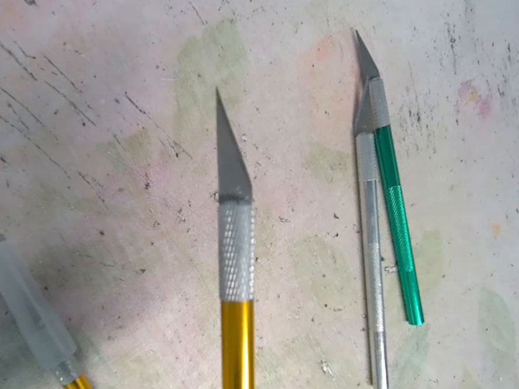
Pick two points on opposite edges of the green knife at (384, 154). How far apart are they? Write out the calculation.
Physical size ≈ 12.5 cm
Endpoints: (365, 47), (415, 324)
Size in the image = √((415 − 365)² + (324 − 47)²) = 281 px
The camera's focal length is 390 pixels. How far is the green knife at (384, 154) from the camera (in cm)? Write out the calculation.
Depth = focal length × physical size / size in the image = 390 × 12.5 / 281 = 17.3 cm
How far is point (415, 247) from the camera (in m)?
0.200
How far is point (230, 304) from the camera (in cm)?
8.5
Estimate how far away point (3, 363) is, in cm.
12.7
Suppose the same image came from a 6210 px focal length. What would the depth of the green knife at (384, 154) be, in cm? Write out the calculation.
Depth = focal length × physical size / size in the image = 6210 × 12.5 / 281 = 276.2 cm
